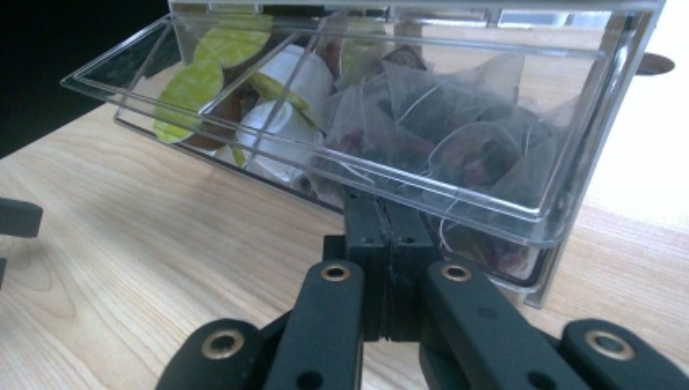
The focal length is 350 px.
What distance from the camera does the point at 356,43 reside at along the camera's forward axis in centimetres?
19.8

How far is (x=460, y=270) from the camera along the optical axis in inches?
2.90

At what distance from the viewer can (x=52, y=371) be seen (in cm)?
19.2

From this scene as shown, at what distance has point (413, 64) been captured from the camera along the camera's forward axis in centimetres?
18.6

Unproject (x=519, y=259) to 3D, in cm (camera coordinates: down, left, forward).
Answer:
(1.9, -5.2, 10.5)

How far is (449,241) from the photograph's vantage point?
0.123 metres

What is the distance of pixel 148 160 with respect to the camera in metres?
0.338

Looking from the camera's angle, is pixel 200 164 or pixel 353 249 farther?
pixel 200 164

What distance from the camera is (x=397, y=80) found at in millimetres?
186

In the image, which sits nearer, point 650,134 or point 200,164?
point 650,134

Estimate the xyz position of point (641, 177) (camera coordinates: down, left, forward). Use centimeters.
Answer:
(-1.0, -18.7, 22.0)

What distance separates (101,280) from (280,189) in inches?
6.71

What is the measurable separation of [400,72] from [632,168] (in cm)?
17.0

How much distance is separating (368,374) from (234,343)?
126 millimetres

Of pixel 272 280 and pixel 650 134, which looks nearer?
pixel 272 280

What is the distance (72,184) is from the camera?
330 mm

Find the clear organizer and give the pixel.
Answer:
(455, 163)

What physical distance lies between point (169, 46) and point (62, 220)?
174 millimetres
